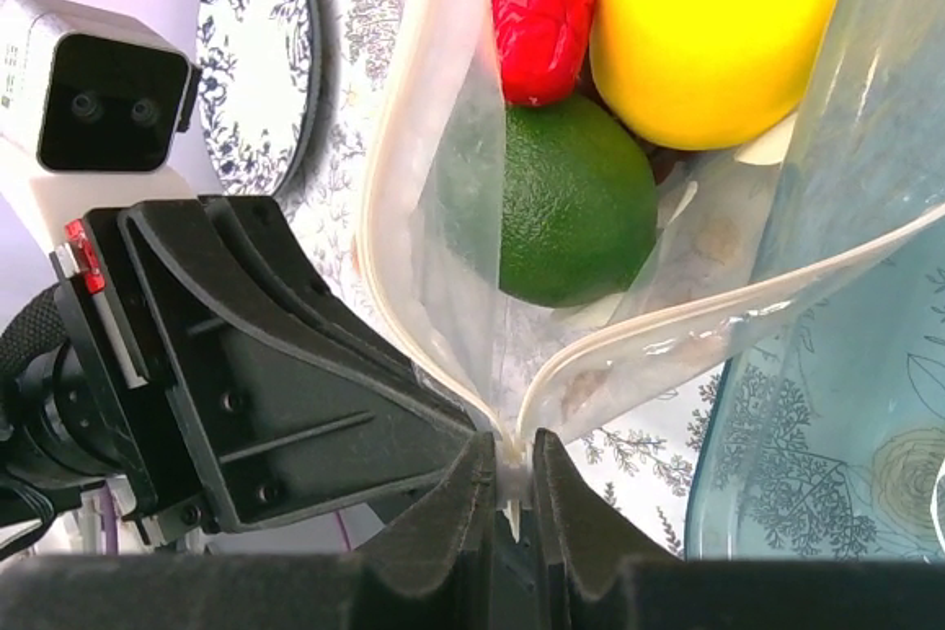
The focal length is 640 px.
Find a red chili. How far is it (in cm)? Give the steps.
Location: (542, 4)
Edge pixels: (496, 36), (588, 36)
Span in pixels = 588 - 496 = 92 px
True span: about 2.6 cm
Depth = focal length * true span / span in pixels = 640 * 2.6 / 92 = 18.1 cm
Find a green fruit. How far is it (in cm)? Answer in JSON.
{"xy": [578, 232], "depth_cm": 19.9}
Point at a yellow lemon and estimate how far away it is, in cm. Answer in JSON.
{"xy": [702, 49], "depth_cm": 16.4}
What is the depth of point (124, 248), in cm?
17.6
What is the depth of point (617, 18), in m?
0.175
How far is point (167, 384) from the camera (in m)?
0.179
